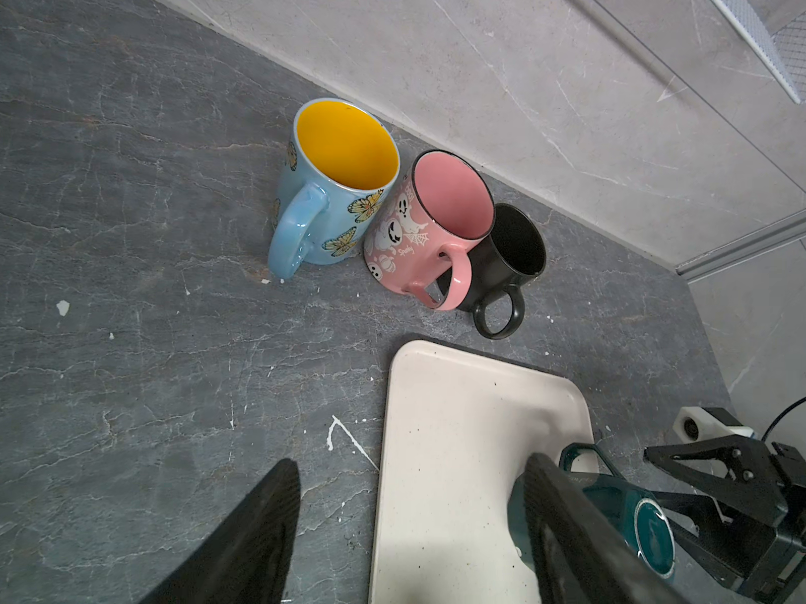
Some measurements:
When laying out callouts, which side of the handle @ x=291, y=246, left or right, is nearer the gripper? right
If the pink mug @ x=446, y=202 tows the handle behind it, which way is the pair heading in the image, left or right? right
